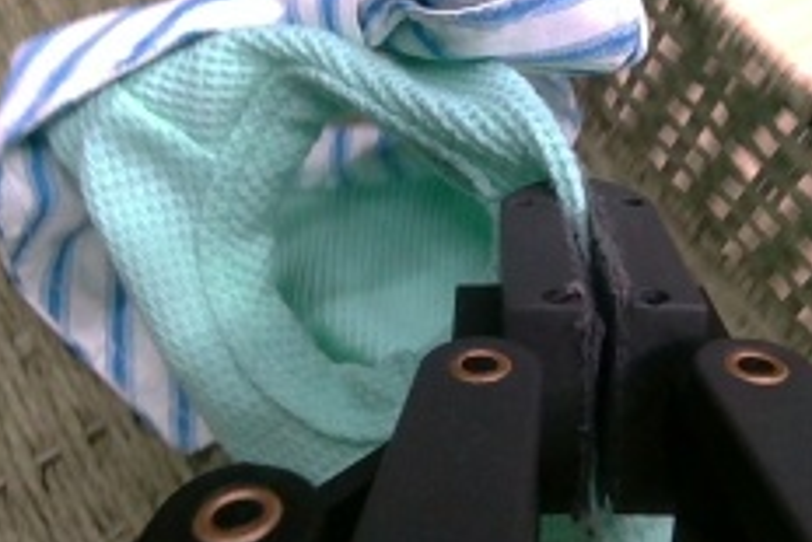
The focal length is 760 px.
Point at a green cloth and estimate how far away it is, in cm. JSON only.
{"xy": [288, 281], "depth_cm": 13.9}
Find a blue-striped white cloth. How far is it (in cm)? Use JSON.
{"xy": [526, 19], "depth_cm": 11.0}
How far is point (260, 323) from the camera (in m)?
0.130
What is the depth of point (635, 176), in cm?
23.2
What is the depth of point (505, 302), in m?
0.081
